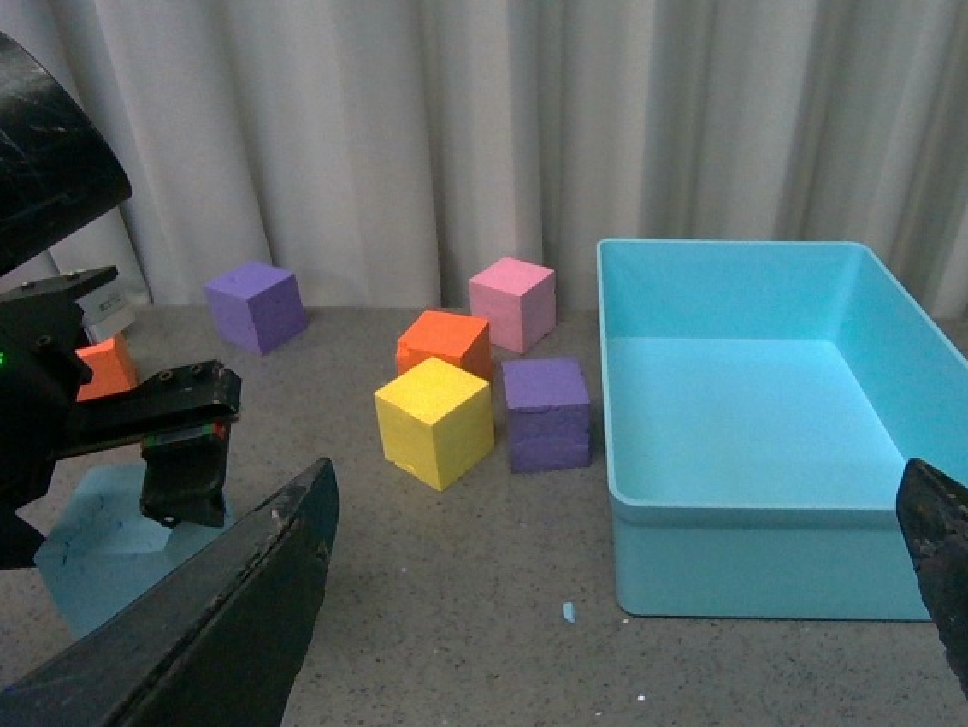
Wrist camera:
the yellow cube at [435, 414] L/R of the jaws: left
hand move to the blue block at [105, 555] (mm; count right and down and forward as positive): [-198, 160, 124]
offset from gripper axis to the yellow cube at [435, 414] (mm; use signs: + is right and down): [-86, 215]
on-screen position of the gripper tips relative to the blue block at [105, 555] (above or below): above
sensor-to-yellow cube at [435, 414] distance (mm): 463
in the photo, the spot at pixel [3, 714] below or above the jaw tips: below
